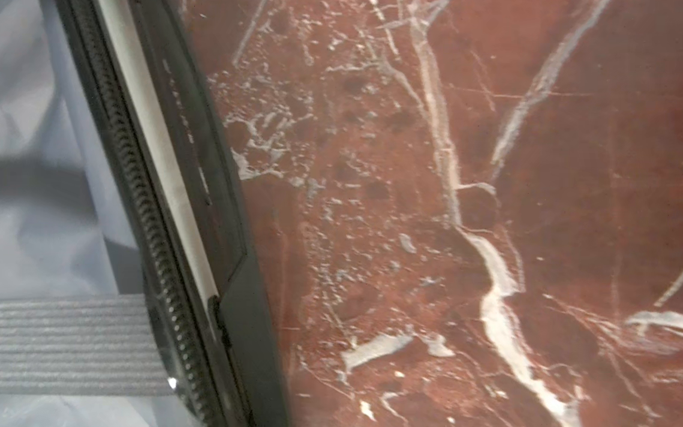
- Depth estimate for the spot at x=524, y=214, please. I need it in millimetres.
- 215 millimetres
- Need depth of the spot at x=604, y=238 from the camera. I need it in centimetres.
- 21.6 centimetres
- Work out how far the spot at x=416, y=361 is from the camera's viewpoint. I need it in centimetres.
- 20.1 centimetres
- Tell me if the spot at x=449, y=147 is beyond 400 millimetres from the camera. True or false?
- false
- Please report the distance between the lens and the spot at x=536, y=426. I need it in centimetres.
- 20.1 centimetres
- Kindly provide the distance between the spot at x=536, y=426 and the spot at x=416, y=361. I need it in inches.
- 2.2 inches
